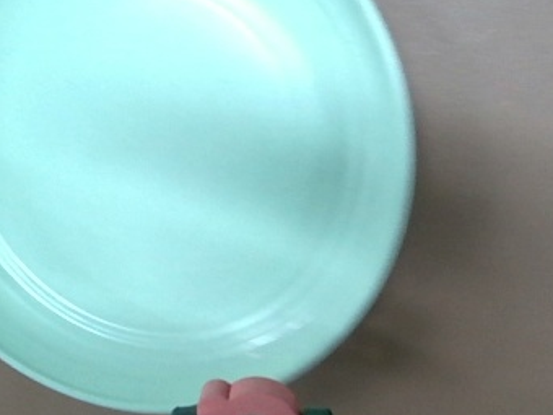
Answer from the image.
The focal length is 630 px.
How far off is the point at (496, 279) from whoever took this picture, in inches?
Roughly 9.3 in.
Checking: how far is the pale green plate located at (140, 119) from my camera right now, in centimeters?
Roughly 23.8 cm.
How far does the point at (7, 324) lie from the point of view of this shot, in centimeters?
Roughly 25.4 cm.
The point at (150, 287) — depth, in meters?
Roughly 0.254 m.
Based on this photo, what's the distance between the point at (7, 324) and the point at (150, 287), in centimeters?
Roughly 6.0 cm.
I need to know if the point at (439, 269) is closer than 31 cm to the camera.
Yes.
